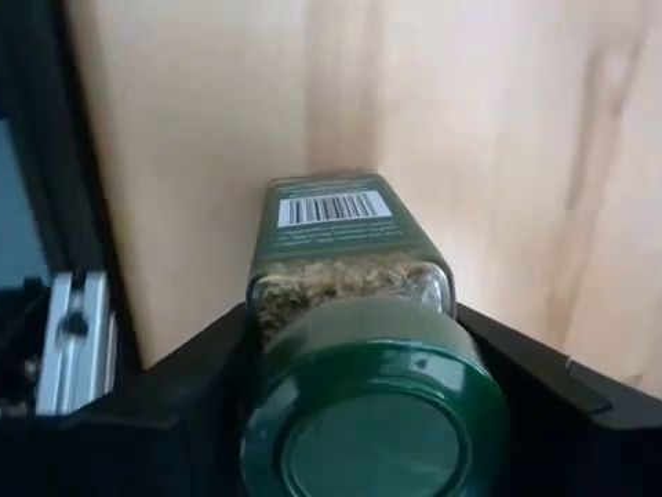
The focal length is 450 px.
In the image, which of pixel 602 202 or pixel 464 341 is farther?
pixel 602 202

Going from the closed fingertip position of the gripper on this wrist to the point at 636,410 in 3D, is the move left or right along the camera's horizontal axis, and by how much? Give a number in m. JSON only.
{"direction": "right", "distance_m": 0.035}

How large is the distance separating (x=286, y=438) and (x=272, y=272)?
3.3 cm

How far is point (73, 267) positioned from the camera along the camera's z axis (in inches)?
6.31

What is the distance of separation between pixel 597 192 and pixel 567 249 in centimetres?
2.5

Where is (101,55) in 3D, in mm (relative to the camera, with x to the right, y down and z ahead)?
(-73, -61, 138)

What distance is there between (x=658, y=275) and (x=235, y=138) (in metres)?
0.191

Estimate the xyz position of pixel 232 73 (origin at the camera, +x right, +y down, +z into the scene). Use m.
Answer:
(-0.033, -0.058, 0.146)

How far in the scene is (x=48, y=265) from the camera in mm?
159

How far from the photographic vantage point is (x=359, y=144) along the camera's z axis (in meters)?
0.161

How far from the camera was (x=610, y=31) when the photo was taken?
15.6 centimetres

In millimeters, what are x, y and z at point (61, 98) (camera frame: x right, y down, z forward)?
(-86, -48, 137)

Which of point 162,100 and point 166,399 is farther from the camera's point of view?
point 162,100

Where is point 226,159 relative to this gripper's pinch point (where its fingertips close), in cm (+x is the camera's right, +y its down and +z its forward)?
(-4.3, -5.0, 4.8)

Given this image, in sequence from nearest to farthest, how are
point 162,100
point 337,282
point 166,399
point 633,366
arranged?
point 166,399 < point 337,282 < point 162,100 < point 633,366

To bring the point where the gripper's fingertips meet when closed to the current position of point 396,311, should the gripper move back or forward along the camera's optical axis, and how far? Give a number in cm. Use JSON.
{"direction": "back", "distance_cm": 3.8}

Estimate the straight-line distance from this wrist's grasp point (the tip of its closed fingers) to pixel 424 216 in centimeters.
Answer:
8.0

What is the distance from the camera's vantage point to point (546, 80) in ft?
0.525

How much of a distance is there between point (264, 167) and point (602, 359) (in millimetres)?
184

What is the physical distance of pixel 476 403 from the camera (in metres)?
0.067

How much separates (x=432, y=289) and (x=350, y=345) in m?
0.029

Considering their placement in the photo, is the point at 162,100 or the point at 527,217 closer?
the point at 162,100

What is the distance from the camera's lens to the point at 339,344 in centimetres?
6.5

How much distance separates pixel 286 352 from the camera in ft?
0.226

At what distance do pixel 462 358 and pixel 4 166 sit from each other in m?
0.157

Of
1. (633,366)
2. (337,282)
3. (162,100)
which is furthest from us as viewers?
(633,366)

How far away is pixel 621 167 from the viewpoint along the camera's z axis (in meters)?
0.178
